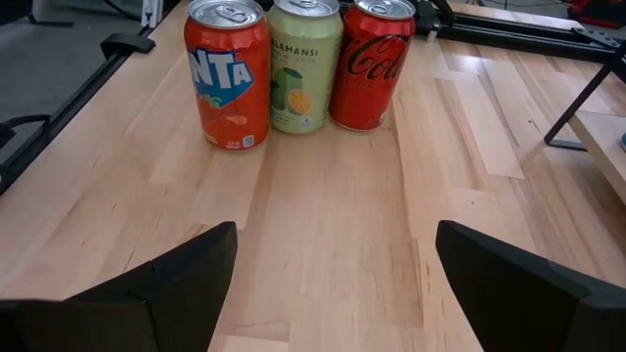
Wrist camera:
Please find the distance between the orange Fanta and the gripper's fingertips. Tell me briefly.
Roughly 17.9cm.
Please find the distance between the green calamansi can and the gripper's fingertips. Tell me briefly.
Roughly 19.8cm.
Please find the distance between the Coca-Cola and the gripper's fingertips. Tell me briefly.
Roughly 21.8cm.
